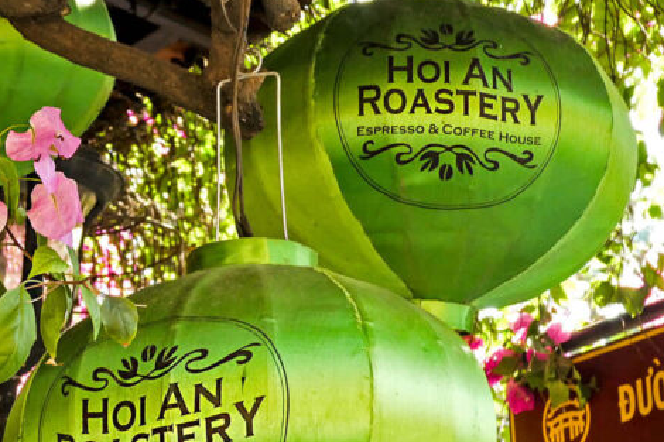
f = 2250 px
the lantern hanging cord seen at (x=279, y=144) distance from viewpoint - 200.7 centimeters.
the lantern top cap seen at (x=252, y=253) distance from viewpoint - 180.1 centimeters.
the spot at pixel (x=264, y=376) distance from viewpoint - 164.8 centimeters.
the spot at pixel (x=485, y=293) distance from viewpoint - 207.2 centimeters.
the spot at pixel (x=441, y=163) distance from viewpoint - 198.7 centimeters.
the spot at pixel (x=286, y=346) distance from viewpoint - 165.9 centimeters.
